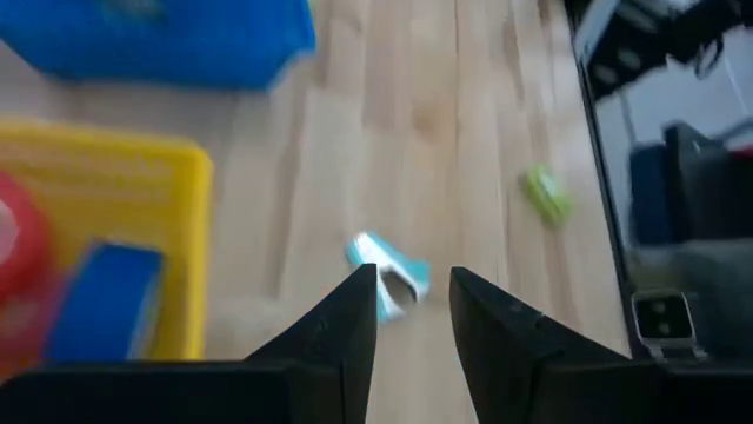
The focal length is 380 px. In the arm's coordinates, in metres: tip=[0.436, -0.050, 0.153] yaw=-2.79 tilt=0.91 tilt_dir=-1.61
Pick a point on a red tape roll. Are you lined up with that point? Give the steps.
Red tape roll: at (18, 259)
Where the gripper would land if lowered vertically: (297, 345)
Error right in the picture ≈ -0.118 m
Error up in the picture ≈ 0.016 m
Picture right, in the arm's axes = (cos(yaw), sin(yaw)) = (cos(-2.79), sin(-2.79)) = (-0.939, -0.344)
Picture up, in the arm's axes = (-sin(yaw), cos(yaw)) = (0.344, -0.939)
Move = error right × picture right + error up × picture up = -0.118 × (-0.939, -0.344) + 0.016 × (0.344, -0.939) = (0.116, 0.026) m
Goal = tip + move = (0.436, -0.050) + (0.116, 0.026) = (0.552, -0.024) m
Distance to move = √(0.116² + 0.026²) = 0.119 m
Lined up (within 0.02 m)? 0.119 ≥ 0.02, so no
